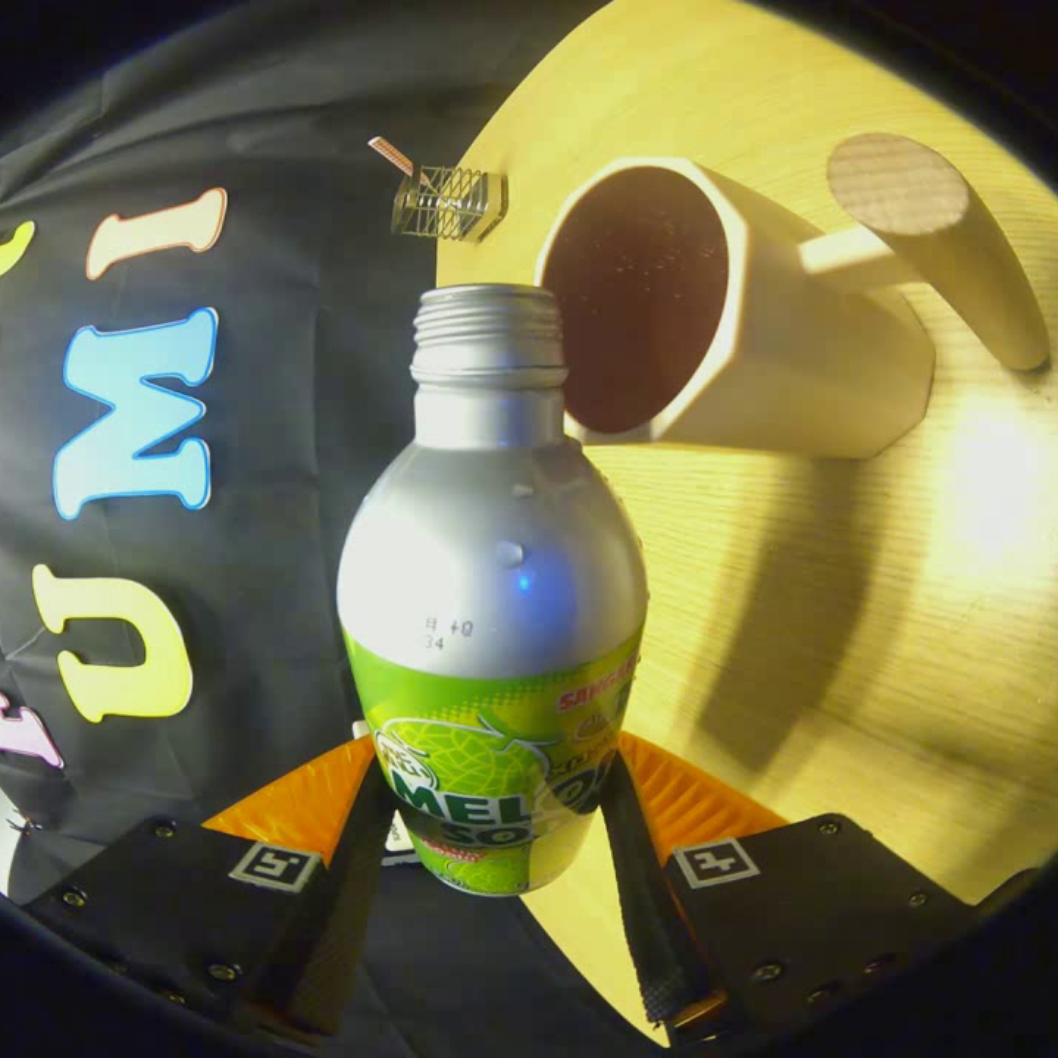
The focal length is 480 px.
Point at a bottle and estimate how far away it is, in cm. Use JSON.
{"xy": [488, 585], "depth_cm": 7.4}
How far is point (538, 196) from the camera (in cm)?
30.8
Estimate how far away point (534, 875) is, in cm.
11.8
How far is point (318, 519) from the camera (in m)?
0.66
